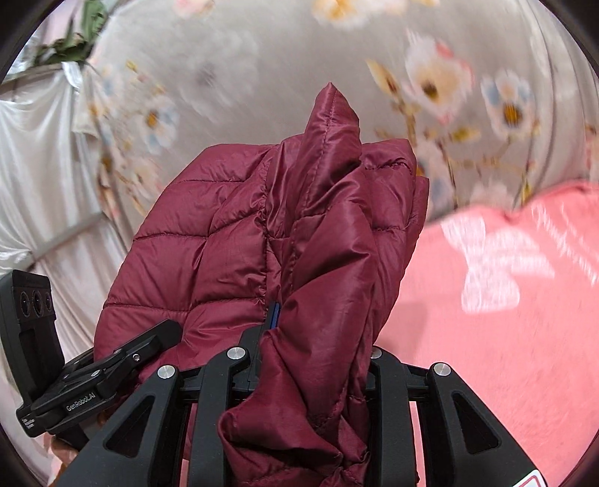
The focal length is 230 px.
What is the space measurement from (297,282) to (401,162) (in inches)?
3.63

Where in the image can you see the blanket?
(505, 318)

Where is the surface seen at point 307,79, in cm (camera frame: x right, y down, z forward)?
(1.1, -31.5, 34.1)

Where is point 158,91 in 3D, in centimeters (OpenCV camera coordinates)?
(-35.0, -39.2, 38.9)

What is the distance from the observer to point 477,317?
257 mm

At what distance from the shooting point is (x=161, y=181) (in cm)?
56.3

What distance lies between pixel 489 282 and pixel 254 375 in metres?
0.398

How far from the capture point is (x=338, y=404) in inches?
2.38

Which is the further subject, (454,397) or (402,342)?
(402,342)

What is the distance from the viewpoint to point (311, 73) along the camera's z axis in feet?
1.091

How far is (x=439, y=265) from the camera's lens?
39.0cm

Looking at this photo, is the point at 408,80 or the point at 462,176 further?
the point at 462,176

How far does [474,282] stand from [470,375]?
178 mm

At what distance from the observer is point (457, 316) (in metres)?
0.281

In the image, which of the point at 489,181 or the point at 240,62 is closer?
the point at 240,62

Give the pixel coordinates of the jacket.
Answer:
(262, 243)

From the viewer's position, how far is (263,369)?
70 mm

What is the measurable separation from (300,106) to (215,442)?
1.528 feet

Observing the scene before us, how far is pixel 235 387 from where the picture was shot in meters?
0.067
